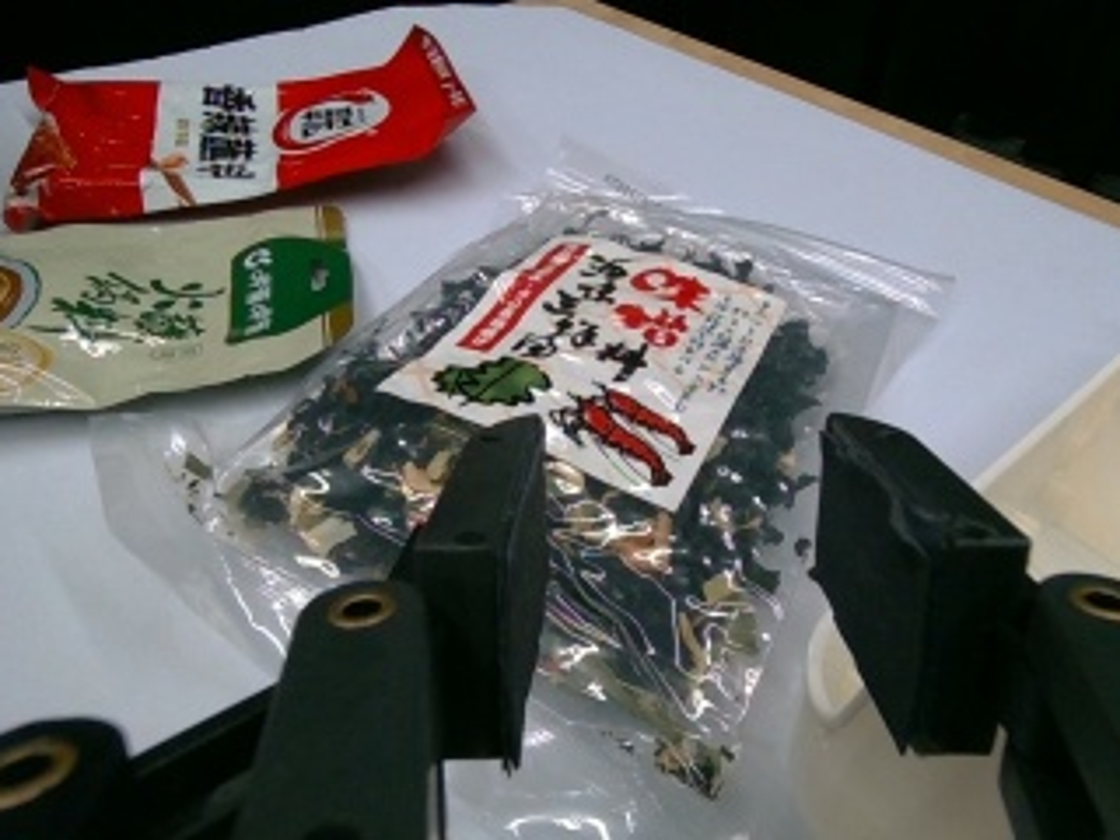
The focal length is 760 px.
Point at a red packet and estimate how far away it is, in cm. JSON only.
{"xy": [141, 148], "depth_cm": 37.1}
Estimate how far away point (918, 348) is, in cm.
30.5
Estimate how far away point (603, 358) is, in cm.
25.2
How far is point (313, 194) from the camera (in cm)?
36.9
